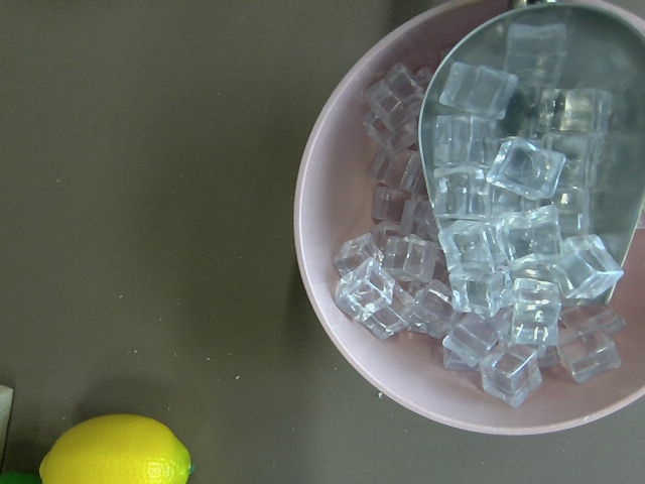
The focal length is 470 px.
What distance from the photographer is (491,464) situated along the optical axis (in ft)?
1.055

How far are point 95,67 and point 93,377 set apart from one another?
0.704 ft

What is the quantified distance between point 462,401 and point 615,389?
2.81 inches

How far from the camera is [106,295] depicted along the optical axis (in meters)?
0.325

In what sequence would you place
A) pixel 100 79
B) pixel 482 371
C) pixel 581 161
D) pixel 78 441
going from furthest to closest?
pixel 100 79, pixel 78 441, pixel 482 371, pixel 581 161

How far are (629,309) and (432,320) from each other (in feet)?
0.343

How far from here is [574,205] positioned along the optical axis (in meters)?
0.216

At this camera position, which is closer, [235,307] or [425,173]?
[425,173]

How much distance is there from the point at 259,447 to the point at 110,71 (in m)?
0.277

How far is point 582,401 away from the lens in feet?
0.738

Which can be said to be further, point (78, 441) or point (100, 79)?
point (100, 79)

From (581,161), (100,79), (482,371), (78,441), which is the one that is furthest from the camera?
(100,79)

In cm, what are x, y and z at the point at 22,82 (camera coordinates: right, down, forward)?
(-20.3, -10.7, 31.3)

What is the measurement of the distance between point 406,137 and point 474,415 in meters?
0.147

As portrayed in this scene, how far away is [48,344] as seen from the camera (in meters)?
0.330

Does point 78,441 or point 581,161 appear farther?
point 78,441

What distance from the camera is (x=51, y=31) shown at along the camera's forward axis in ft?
1.014

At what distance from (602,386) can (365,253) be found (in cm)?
13.3

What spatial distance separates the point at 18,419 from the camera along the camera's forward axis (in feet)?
1.105

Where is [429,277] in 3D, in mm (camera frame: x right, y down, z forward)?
(57, 20, 252)

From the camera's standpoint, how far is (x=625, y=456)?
1.038 ft

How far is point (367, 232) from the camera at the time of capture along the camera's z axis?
0.951 feet

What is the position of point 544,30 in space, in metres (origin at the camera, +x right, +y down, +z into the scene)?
(0.095, -0.090, 0.200)
